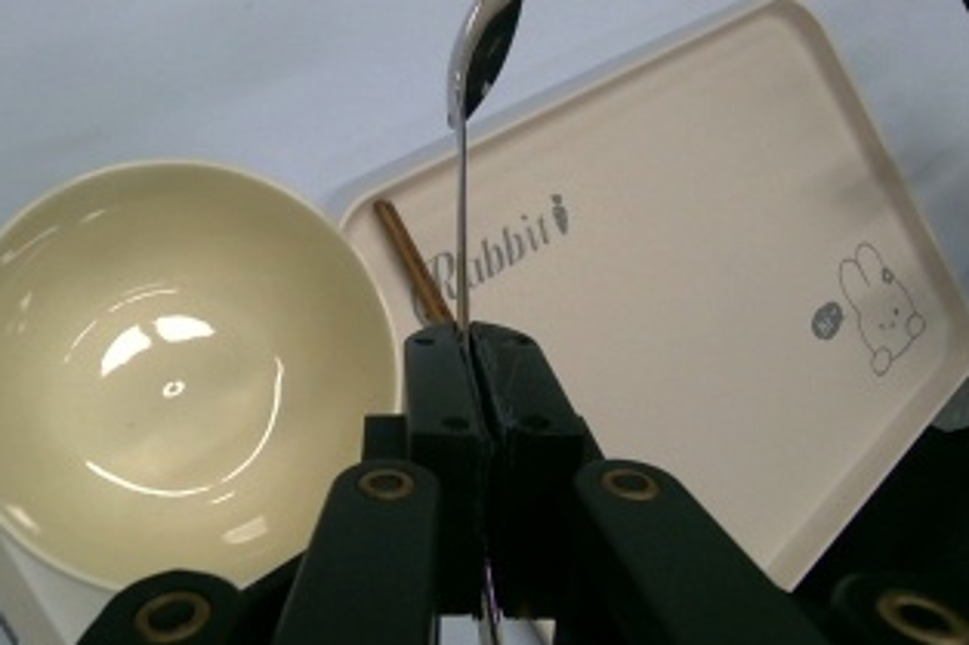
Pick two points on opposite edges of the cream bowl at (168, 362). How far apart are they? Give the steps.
Actual size ≈ 11.9 cm
Opposite edges: (40, 553), (283, 189)
Size in pixels = √((283 - 40)² + (553 - 189)²) = 438 px
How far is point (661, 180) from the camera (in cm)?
35.6
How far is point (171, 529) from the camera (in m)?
0.218
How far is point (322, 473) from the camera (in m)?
0.220
